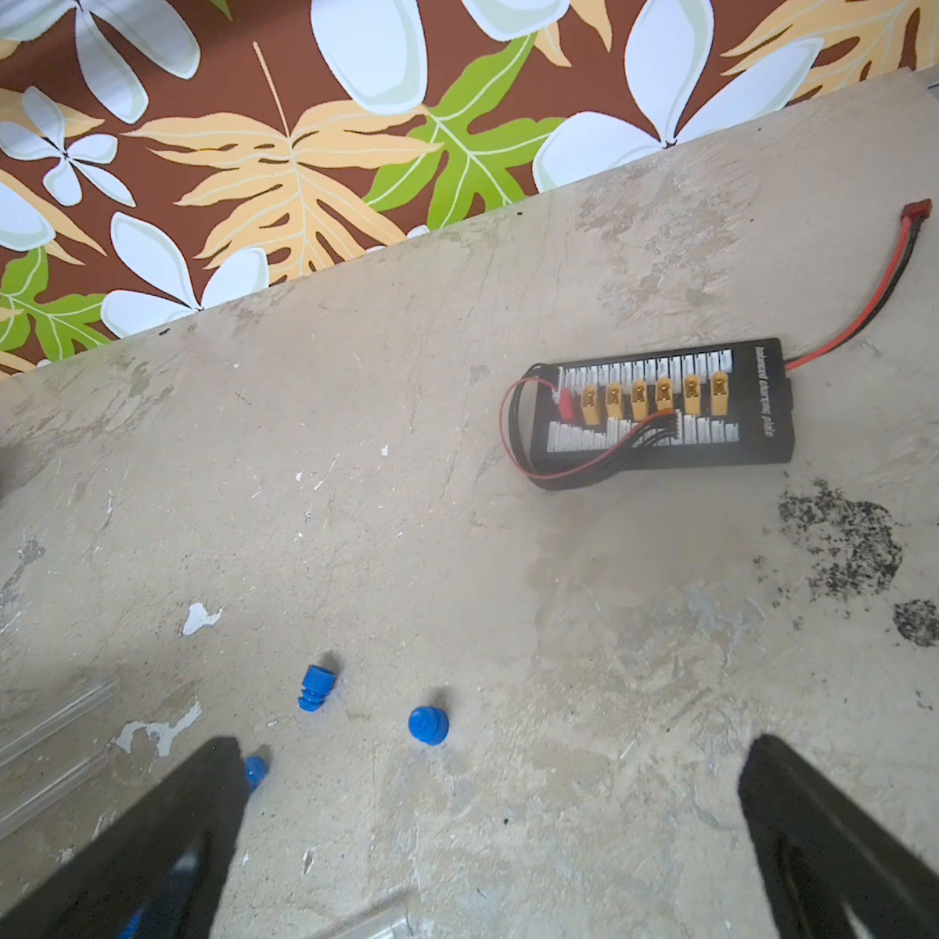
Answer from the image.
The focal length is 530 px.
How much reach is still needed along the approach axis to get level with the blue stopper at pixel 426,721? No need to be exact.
5 inches
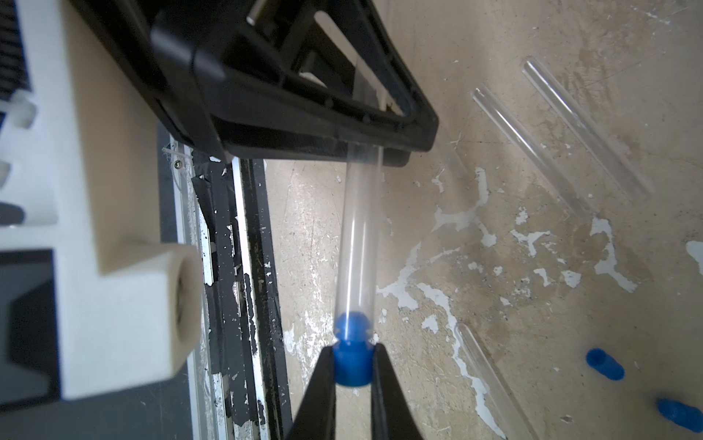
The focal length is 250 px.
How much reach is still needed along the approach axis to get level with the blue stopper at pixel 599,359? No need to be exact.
3 inches
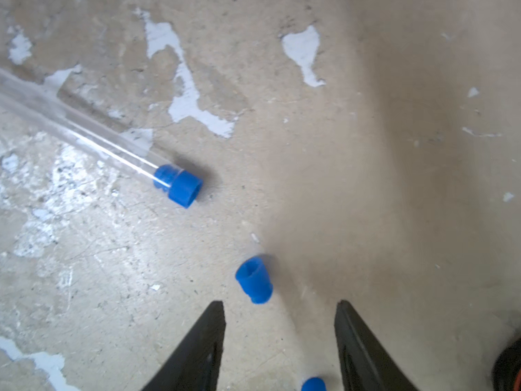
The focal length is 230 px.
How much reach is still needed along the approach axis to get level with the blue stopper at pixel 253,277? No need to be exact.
1 inch
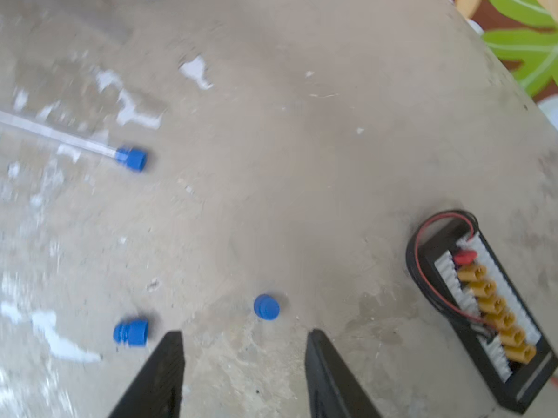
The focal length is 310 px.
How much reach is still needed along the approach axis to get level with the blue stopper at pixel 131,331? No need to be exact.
3 inches
